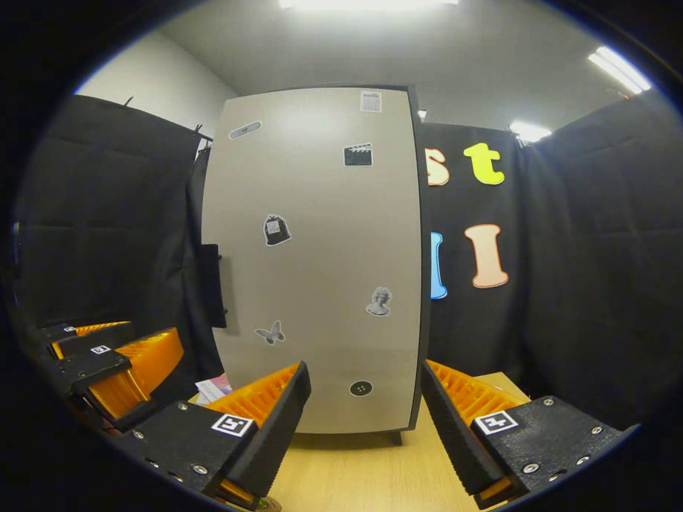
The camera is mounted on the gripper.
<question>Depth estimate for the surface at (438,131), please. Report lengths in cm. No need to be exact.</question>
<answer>104 centimetres</answer>
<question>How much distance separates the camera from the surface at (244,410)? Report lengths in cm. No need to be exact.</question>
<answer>8 centimetres</answer>
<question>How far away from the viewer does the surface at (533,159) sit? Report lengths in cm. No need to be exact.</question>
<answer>82 centimetres</answer>
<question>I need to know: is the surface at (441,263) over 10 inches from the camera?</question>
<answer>yes</answer>
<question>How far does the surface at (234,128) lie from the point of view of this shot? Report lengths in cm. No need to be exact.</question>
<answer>23 centimetres</answer>
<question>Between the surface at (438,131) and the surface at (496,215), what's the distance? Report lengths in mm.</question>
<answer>607 millimetres</answer>
